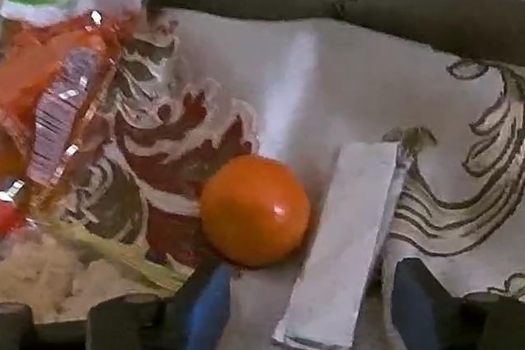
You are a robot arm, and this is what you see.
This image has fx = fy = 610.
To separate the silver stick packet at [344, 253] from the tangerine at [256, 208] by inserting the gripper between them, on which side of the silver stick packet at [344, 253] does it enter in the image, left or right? left
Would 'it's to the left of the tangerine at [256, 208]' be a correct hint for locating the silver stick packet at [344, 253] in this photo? no
